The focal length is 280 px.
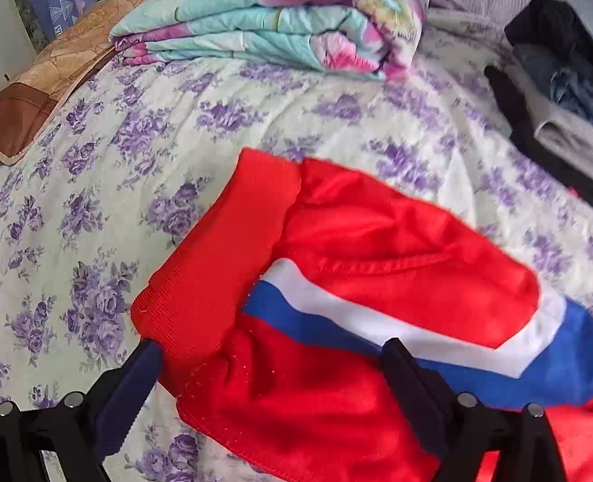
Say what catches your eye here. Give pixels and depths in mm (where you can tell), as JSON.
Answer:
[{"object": "folded floral blanket", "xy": [274, 21]}, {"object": "brown cushion", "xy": [29, 102]}, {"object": "red pants", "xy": [365, 294], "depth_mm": 123}, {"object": "bed", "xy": [47, 248], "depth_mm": 167}]

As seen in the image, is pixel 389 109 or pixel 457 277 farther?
pixel 389 109

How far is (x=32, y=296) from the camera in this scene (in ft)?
0.484

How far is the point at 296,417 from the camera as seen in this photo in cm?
9.3

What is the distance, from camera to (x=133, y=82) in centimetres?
27.9

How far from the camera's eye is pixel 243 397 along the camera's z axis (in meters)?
0.096

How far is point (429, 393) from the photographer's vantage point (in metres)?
0.070

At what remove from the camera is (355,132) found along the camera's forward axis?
206 millimetres

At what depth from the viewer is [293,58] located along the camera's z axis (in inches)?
10.12

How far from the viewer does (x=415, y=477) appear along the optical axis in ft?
0.257

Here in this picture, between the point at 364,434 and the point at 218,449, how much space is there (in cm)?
7.4

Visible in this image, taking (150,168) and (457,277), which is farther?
(150,168)

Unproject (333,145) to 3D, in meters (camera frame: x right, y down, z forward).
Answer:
(0.028, -0.072, 0.200)

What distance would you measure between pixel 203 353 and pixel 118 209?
14.8 cm

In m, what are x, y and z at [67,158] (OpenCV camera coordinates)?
(-0.238, -0.096, 0.214)

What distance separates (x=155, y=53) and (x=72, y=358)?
403mm

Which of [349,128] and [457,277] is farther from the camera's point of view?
[349,128]

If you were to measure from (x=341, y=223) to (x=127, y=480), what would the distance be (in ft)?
0.627
